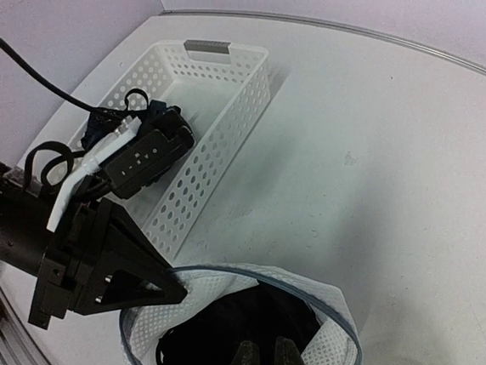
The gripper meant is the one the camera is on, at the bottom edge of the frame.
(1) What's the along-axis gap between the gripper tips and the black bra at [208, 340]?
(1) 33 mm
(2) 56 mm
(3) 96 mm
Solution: (3)
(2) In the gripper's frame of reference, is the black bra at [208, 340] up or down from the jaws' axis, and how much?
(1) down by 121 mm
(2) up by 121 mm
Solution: (1)
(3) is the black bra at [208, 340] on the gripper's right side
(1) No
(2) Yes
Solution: (1)
